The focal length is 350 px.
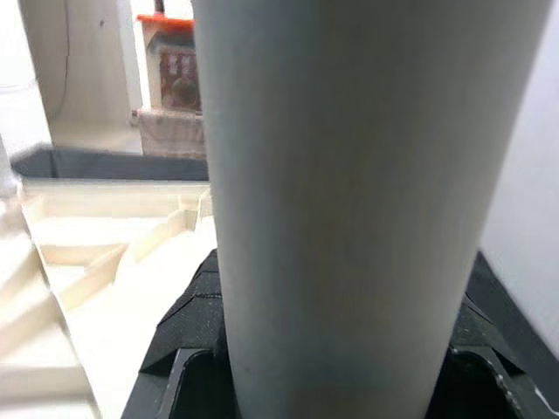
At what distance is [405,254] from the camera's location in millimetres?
47

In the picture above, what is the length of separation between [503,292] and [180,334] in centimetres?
43.5

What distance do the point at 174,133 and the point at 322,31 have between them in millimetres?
1097

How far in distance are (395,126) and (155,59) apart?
109.3 centimetres

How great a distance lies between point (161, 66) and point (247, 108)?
108.4cm

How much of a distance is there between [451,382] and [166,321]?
53 mm

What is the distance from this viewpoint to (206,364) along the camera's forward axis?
5.8 cm

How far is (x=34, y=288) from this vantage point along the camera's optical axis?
12.12 inches

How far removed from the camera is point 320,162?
4.2 cm

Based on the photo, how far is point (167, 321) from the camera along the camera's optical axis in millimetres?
66

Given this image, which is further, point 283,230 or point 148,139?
point 148,139

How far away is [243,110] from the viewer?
4.3 centimetres

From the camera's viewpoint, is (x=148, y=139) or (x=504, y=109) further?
(x=148, y=139)

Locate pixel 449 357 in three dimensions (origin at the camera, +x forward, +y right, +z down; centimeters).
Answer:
(6.1, 2.9, 2.6)

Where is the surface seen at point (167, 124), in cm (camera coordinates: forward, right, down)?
(104.8, -35.5, -25.1)

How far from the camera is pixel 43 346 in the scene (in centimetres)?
27.0

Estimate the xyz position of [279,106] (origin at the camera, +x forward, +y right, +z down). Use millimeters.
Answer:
(41, -1, -12)

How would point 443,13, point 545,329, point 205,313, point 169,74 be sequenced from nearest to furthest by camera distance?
1. point 443,13
2. point 205,313
3. point 545,329
4. point 169,74

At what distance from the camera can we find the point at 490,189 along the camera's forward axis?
50 millimetres

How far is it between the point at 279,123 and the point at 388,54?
0.046 feet

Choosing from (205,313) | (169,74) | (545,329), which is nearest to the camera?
(205,313)

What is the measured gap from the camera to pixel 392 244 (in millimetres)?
46
